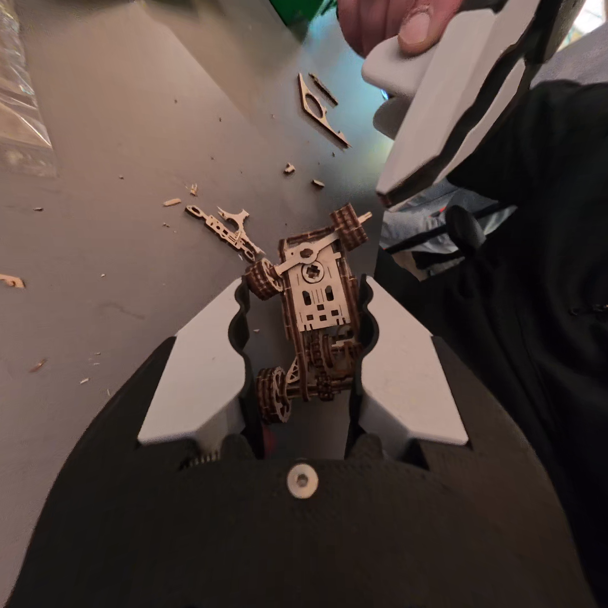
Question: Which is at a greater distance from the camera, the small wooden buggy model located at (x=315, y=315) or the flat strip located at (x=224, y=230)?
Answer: flat strip

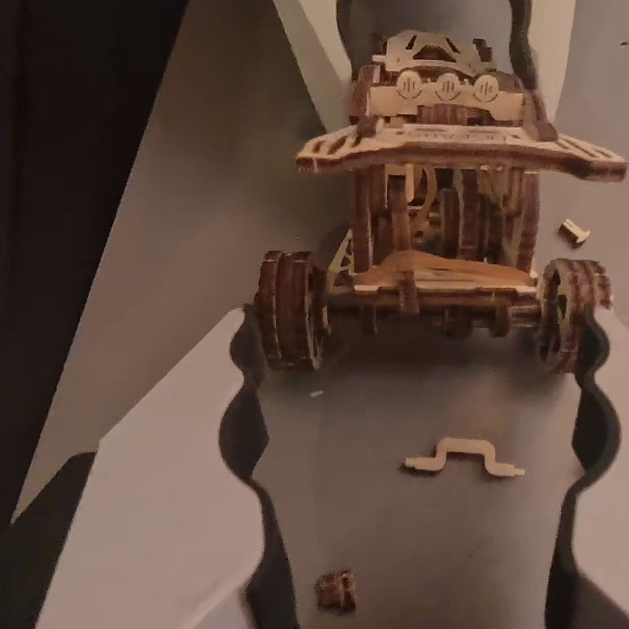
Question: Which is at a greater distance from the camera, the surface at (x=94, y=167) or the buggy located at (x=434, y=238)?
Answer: surface at (x=94, y=167)

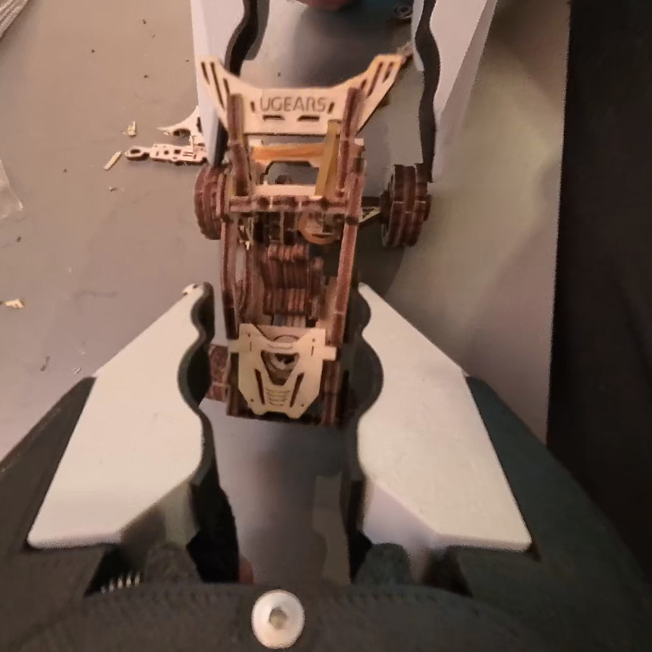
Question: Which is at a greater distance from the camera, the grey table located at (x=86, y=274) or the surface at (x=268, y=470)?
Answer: grey table located at (x=86, y=274)

